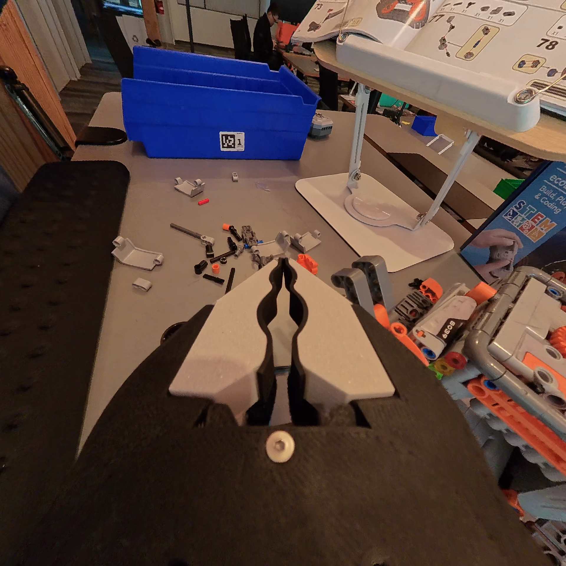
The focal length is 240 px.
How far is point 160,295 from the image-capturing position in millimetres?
228

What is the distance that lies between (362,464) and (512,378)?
0.283 feet

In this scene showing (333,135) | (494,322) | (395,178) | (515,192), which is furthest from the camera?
(333,135)

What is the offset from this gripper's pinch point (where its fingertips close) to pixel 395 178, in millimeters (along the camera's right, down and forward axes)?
(222, -192, 317)

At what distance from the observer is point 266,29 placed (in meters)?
3.91

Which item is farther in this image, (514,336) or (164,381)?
(514,336)

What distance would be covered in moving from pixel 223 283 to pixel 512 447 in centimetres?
24.5

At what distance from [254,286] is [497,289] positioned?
5.51 inches

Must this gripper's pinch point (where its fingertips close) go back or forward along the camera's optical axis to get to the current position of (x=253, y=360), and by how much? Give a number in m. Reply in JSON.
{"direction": "back", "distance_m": 0.080}

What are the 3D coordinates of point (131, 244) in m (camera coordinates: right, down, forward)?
(-0.160, -0.041, 0.251)

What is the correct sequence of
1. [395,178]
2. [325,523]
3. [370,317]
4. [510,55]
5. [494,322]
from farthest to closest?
1. [395,178]
2. [510,55]
3. [494,322]
4. [370,317]
5. [325,523]

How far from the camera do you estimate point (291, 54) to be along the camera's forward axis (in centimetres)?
394.6

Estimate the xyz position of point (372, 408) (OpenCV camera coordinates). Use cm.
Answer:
(2.3, 3.2, 6.1)

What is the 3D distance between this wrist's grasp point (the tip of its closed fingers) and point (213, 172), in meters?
0.31

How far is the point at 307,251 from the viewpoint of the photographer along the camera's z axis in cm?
29.7

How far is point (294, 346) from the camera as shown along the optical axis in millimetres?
81

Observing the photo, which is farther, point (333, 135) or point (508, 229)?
point (333, 135)

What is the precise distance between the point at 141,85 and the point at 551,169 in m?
0.48

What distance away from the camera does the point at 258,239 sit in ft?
0.98

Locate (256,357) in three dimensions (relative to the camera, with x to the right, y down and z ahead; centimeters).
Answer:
(-0.8, 2.3, 7.3)

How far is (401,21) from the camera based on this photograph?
0.750 ft

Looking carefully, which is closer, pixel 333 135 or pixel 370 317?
pixel 370 317

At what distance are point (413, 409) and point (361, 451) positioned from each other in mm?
21

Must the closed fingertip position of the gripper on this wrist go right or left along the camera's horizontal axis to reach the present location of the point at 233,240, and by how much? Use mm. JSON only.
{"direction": "left", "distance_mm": 62}

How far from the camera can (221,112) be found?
0.35 metres

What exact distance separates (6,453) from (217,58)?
0.62 metres

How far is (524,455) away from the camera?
0.11 metres
